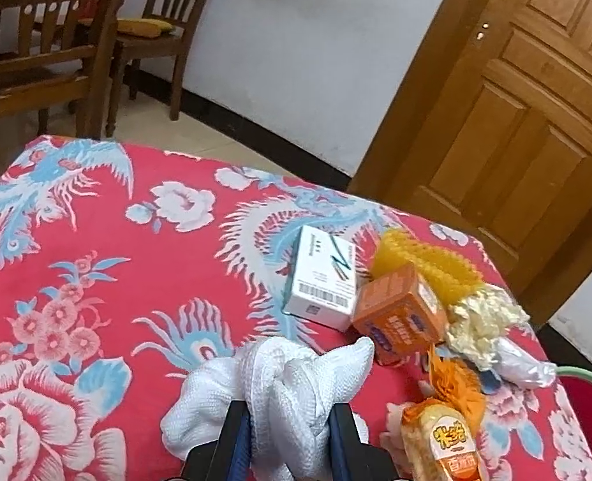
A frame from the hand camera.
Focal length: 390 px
> Is pixel (x=534, y=245) nearer the camera than pixel (x=363, y=234) is? True or false?
false
> In terms of distance to the camera, which is greater: pixel (x=519, y=199) or pixel (x=586, y=154)?
pixel (x=519, y=199)
> Find the distance between pixel (x=17, y=388) and the camera.
0.160 m
> How far apart are pixel (x=2, y=172) and pixel (x=363, y=234) in real space, point to point?
1.412 m
> Compare the depth of pixel (x=2, y=172) and pixel (x=374, y=435); which is closer to the camera?
pixel (x=374, y=435)
> Distance of pixel (x=534, y=245) relative to pixel (x=374, y=435)?
1.576 m
